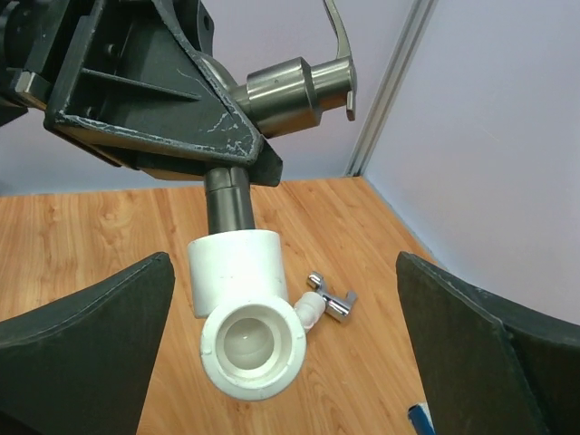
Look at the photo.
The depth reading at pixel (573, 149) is 534 mm.
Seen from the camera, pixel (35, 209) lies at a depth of 585 mm.
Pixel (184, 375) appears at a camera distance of 451 mm.
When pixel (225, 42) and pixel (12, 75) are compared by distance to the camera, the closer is pixel (12, 75).
